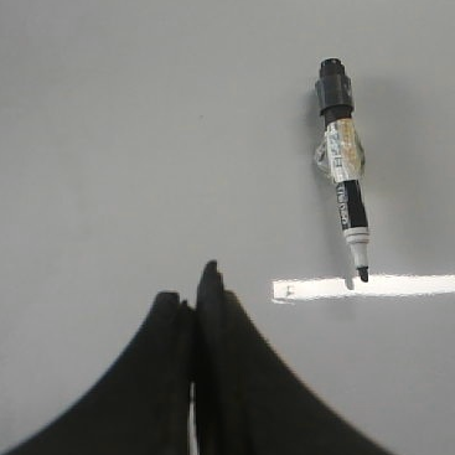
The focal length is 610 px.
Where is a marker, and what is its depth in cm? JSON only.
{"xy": [334, 87], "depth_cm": 36.0}
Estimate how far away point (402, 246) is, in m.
0.367
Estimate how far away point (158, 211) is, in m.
0.383
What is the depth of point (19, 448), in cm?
6.6
